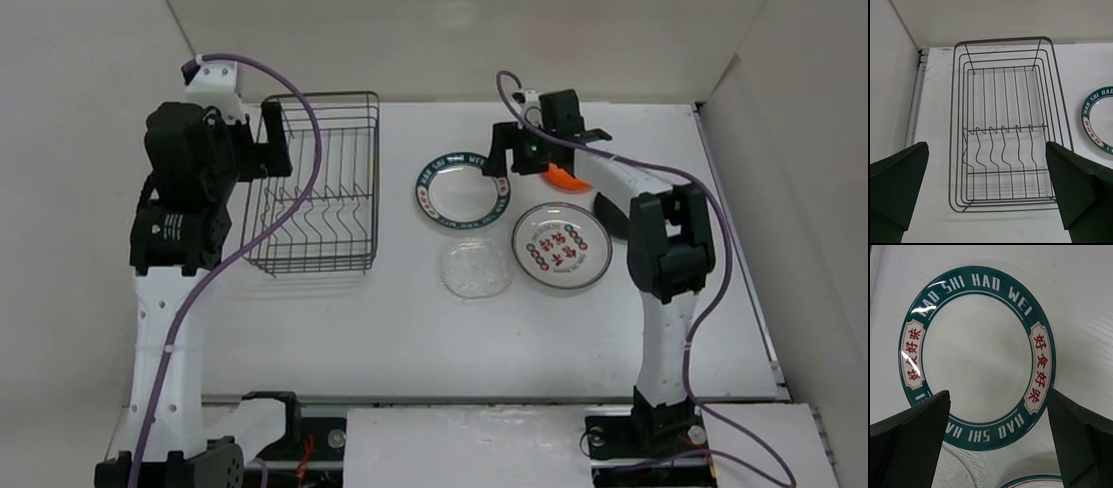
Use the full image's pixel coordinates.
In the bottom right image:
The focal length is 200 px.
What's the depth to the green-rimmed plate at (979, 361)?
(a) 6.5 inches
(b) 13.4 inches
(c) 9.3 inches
c

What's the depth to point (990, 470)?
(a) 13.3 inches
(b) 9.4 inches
b

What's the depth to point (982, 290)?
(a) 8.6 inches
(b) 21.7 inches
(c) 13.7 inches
a

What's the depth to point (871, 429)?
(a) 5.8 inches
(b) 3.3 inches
b

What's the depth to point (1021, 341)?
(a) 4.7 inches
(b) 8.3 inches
b

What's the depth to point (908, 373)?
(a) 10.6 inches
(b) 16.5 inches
a

